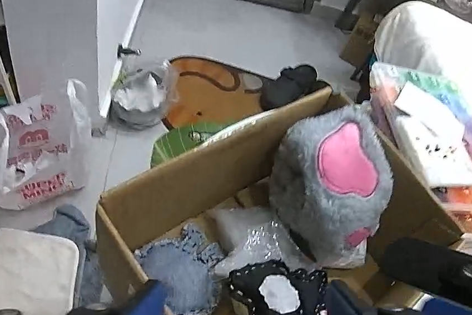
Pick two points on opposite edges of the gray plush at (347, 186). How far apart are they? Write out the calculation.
Physical span ≈ 8.8 cm
Edge pixels: (274, 209), (391, 173)
Apparent span = √((391 − 274)² + (209 − 173)²) = 122 px
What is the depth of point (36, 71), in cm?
96.8
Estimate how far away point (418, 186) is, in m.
0.29
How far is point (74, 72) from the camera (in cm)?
98.3
